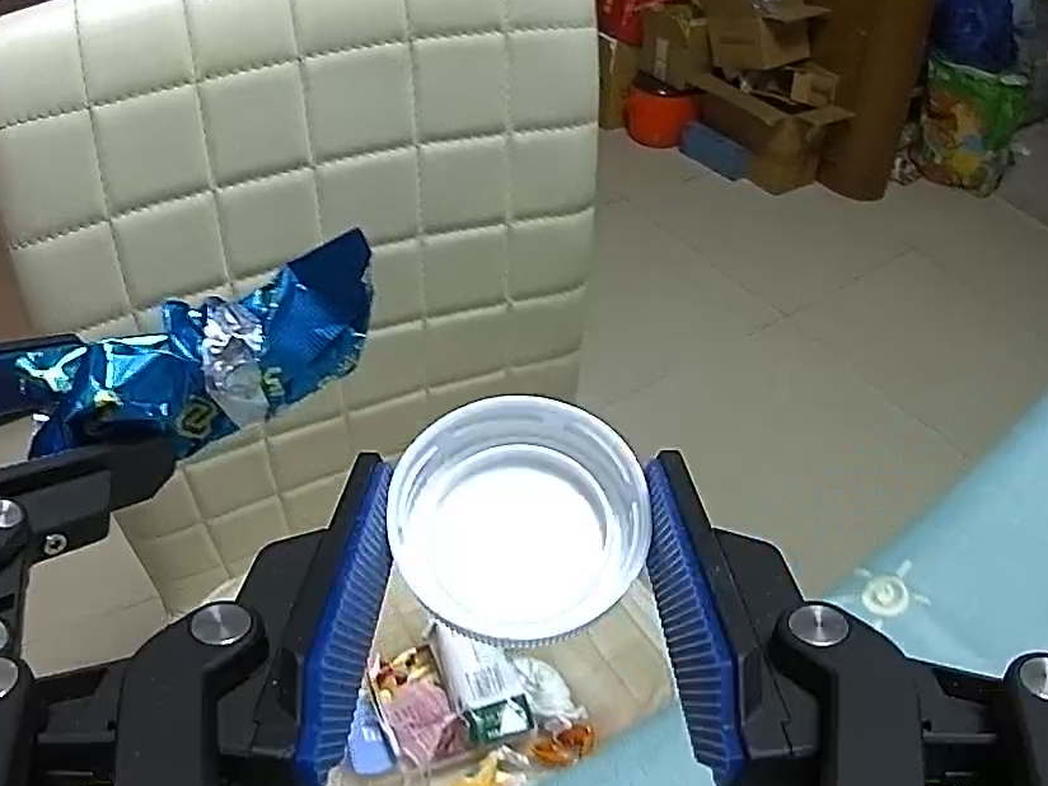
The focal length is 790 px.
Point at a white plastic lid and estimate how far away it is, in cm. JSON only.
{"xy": [520, 513], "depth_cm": 12.1}
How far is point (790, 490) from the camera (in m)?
1.32
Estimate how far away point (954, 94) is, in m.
2.15
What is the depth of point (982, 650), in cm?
28.5
